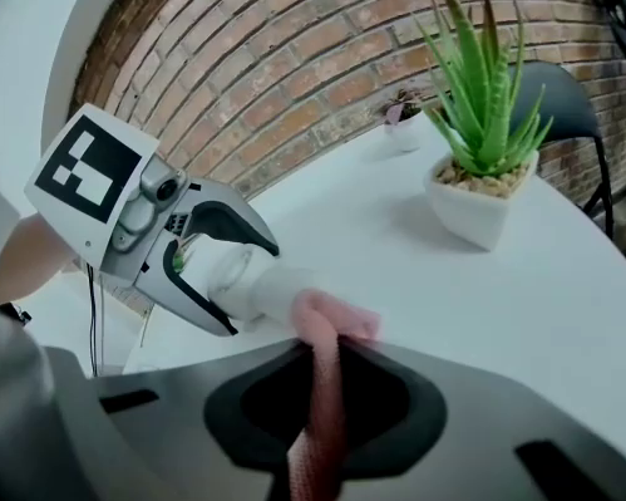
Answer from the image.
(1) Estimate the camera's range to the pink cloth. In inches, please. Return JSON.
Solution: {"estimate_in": 4.3}
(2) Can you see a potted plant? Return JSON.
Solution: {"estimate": true}
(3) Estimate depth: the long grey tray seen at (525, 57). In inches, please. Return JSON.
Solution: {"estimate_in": null}
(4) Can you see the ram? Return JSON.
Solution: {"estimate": false}
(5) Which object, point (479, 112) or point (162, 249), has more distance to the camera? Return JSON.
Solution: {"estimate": "point (162, 249)"}
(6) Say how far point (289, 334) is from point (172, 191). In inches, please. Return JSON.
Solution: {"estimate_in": 5.6}
